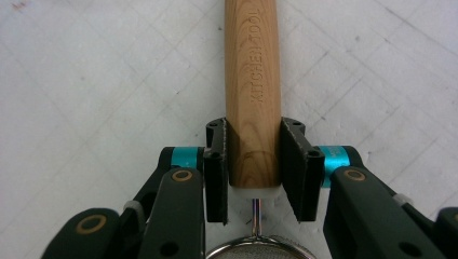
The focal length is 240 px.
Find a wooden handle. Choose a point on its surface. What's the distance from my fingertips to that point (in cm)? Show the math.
Where the fingertips would meet: pixel (247, 147), depth ≈ 11.2 cm
Wooden handle: pixel (253, 114), depth ≈ 8.5 cm
Forward = object depth − fingertip depth = 8.5 − 11.2 = -2.7 cm
Right of the fingertips ≈ 0.0 cm
Down from the fingertips ≈ -1.4 cm
Straight-line distance = √(forward² + right² + down²) = √((-2.7)² + 0.0² + (-1.4)²) = 3.0 cm
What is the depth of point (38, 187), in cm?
12.9
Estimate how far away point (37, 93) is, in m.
0.134
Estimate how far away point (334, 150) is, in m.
0.079
